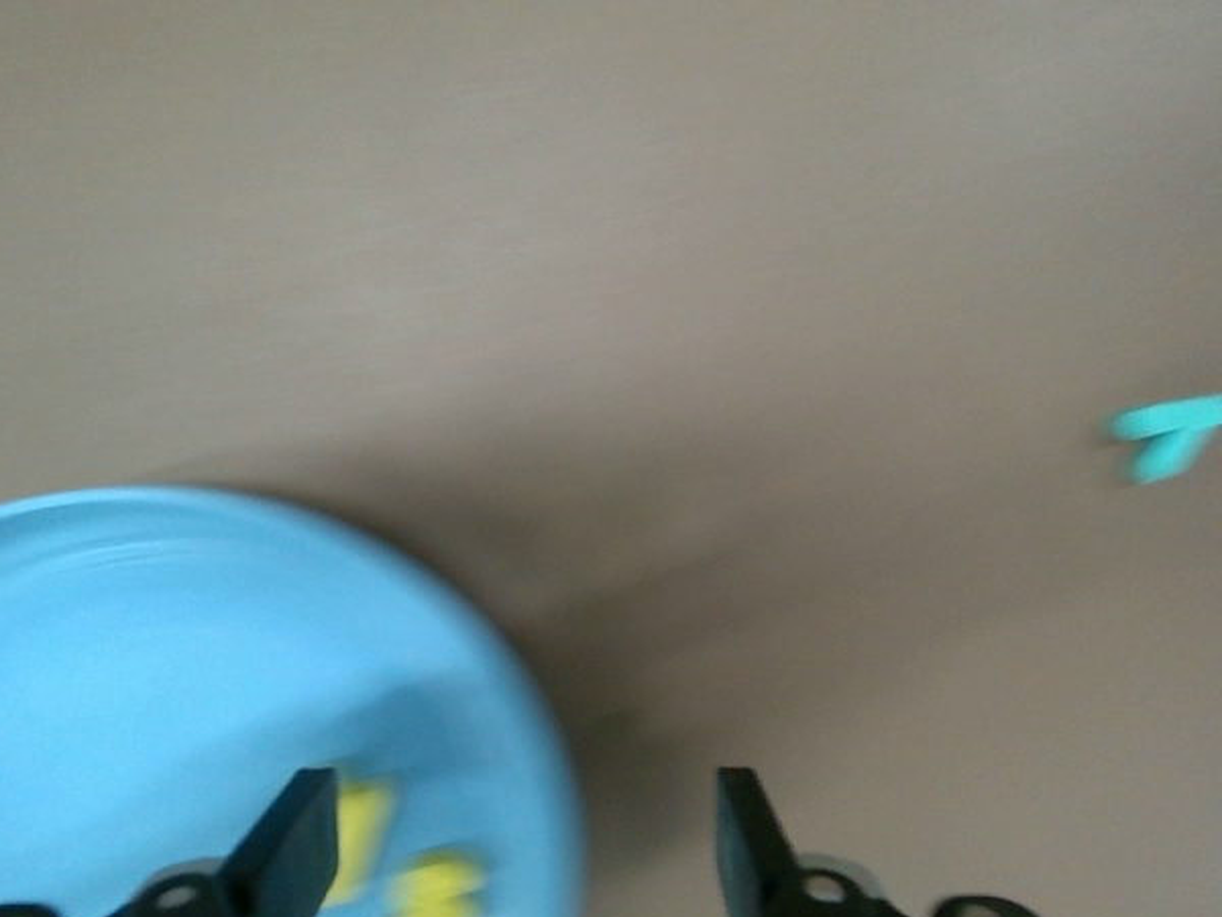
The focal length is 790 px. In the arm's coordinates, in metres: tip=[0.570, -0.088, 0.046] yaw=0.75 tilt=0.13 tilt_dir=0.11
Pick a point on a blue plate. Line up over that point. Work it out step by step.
Blue plate: at (137, 653)
Where the gripper would land: (521, 729)
Offset right in the picture ≈ -0.095 m
Offset up in the picture ≈ 0.019 m
Picture right, in the arm's axes = (cos(yaw), sin(yaw)) = (cos(0.75), sin(0.75)) = (0.732, 0.682)
Picture up, in the arm's axes = (-sin(yaw), cos(yaw)) = (-0.682, 0.732)
Move = offset right · picture right + offset up · picture up = -0.095 · (0.732, 0.682) + 0.019 · (-0.682, 0.732) = (-0.082, -0.051) m
Goal = tip + move = (0.570, -0.088) + (-0.082, -0.051) = (0.488, -0.139) m
Length of the move = √((-0.082)² + (-0.051)²) = 0.097 m
Lined up to begin with (within 0.02 m)? 0.097 ≥ 0.02, so no
